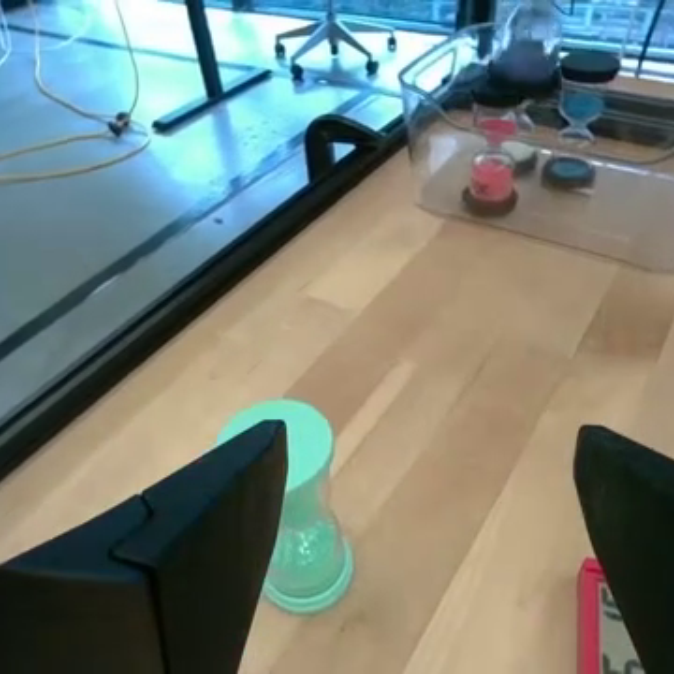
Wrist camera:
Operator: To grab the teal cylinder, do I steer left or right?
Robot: left
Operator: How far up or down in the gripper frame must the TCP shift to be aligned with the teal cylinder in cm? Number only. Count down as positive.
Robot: +13.0
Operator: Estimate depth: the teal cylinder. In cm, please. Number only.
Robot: 26.6
